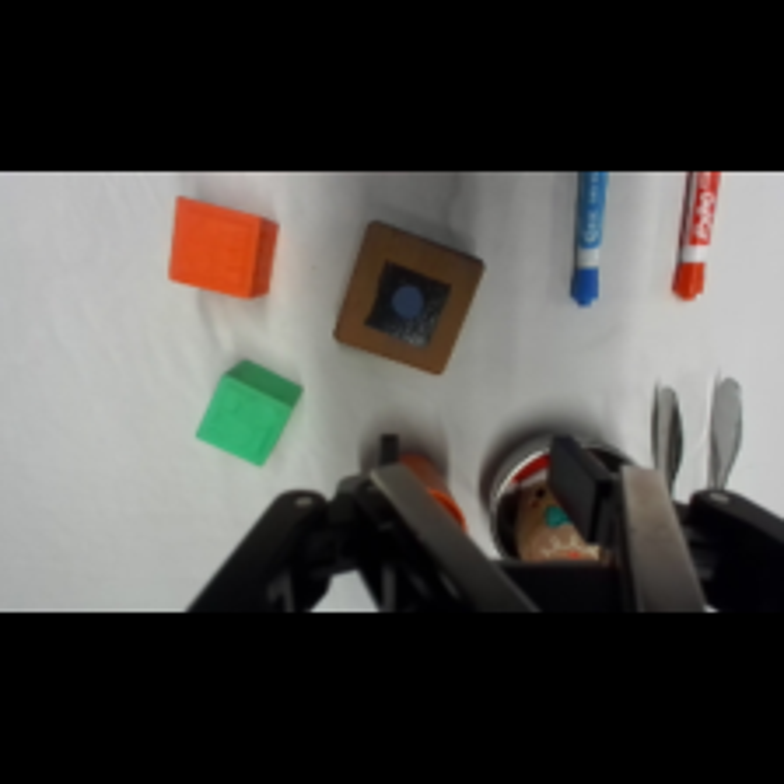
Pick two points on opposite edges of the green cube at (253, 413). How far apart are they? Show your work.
True size ~ 5.7 cm
Edge pixels: (213, 393), (282, 428)
Size in pixels = sqrt((282 - 213)**2 + (428 - 393)**2) = 77 px
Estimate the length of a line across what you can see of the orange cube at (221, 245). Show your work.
True size ~ 5.4 cm
Edge pixels: (212, 288), (230, 210)
Size in pixels = sqrt((230 - 212)**2 + (288 - 210)**2) = 80 px
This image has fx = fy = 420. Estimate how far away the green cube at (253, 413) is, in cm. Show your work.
Distance = focal length * true size / size in pixels = 420 * 5.7 / 77 = 31.1 cm
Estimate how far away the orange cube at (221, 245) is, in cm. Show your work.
Distance = focal length * true size / size in pixels = 420 * 5.4 / 80 = 28.4 cm
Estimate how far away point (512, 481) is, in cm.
37.0
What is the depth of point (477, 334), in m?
0.360
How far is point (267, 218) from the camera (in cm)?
30.2
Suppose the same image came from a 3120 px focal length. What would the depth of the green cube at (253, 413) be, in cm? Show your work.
Distance = focal length * true size / size in pixels = 3120 * 5.7 / 77 = 231.0 cm
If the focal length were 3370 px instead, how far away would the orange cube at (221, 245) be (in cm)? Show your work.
Distance = focal length * true size / size in pixels = 3370 * 5.4 / 80 = 227.5 cm
